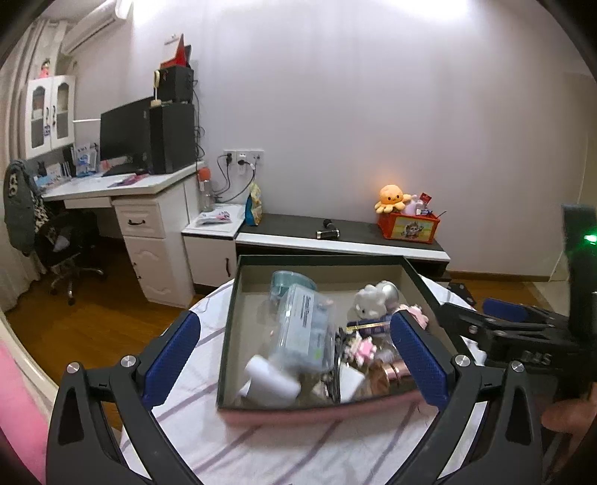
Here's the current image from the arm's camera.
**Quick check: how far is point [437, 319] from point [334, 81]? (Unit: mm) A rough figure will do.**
1293

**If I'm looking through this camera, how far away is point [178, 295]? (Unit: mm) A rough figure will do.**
1139

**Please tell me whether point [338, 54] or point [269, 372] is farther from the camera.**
point [338, 54]

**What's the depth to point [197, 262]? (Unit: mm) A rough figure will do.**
1189

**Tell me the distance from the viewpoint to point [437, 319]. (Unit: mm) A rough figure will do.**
139

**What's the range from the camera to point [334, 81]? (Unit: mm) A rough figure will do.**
1008

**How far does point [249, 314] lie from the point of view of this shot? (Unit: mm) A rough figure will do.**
313

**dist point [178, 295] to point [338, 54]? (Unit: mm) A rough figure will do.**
1610

